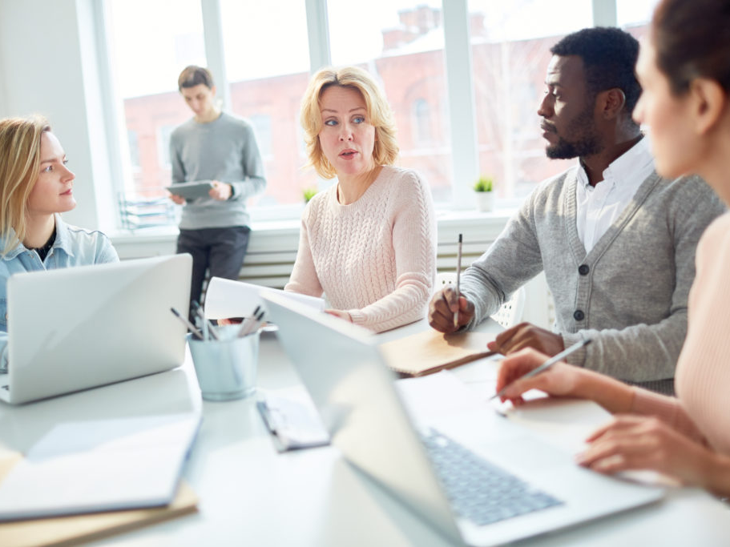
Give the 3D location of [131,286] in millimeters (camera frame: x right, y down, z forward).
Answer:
(-385, 21, 1185)

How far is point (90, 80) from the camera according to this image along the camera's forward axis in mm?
4171

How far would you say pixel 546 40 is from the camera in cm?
348

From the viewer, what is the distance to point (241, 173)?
3.76m

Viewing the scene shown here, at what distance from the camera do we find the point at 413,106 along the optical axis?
3.78 m

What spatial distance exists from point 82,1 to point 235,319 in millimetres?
3412

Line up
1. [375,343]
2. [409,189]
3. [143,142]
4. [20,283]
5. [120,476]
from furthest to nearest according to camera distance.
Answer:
[143,142]
[409,189]
[20,283]
[120,476]
[375,343]

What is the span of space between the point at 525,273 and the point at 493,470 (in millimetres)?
1073

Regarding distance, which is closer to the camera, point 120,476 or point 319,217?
point 120,476

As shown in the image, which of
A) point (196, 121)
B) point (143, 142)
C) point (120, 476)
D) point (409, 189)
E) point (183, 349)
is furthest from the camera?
point (143, 142)

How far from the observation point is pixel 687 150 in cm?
87

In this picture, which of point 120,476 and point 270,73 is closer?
point 120,476

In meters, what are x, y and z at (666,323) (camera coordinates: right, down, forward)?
(0.56, 0.09, 1.35)

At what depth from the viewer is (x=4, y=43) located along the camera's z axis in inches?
166

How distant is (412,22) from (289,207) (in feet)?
4.00

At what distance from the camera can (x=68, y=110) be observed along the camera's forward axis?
4.12 metres

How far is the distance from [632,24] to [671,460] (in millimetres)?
3078

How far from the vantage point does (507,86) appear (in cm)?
361

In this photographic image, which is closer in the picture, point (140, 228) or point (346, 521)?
point (346, 521)

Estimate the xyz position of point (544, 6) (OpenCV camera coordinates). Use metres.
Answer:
(0.86, -1.28, 3.46)

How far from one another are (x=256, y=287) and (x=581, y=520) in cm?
85

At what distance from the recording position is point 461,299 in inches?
57.6

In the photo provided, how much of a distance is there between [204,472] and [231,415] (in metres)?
0.21
